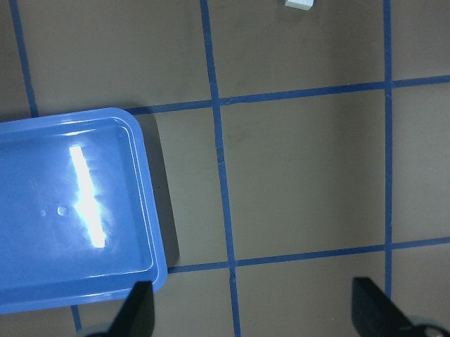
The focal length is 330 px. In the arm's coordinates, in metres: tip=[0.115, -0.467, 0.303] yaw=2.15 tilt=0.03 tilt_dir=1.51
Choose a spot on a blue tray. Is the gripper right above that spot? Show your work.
Blue tray: pixel (80, 235)
Where the gripper would land: (230, 181)
Gap right in the picture ≈ -0.218 m
Gap up in the picture ≈ -0.075 m
Picture right, in the arm's axes = (cos(yaw), sin(yaw)) = (cos(2.15), sin(2.15)) = (-0.547, 0.837)
Picture up, in the arm's axes = (-sin(yaw), cos(yaw)) = (-0.837, -0.547)
Move = gap right × picture right + gap up × picture up = -0.218 × (-0.547, 0.837) + (-0.075) × (-0.837, -0.547) = (0.182, -0.141) m
Target = tip + move = (0.115, -0.467) + (0.182, -0.141) = (0.297, -0.608) m
Length of the move = √(0.182² + (-0.141)²) = 0.230 m
Lined up (within 0.02 m)? 0.230 ≥ 0.02, so no
